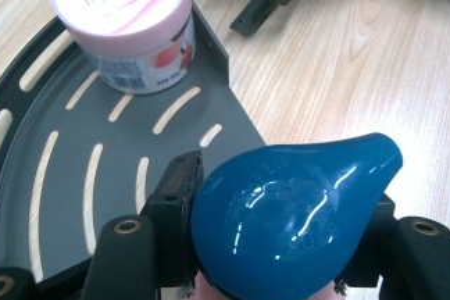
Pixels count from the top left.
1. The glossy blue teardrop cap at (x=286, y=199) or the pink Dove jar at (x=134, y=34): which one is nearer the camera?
The glossy blue teardrop cap
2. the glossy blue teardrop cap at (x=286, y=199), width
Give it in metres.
0.047 m
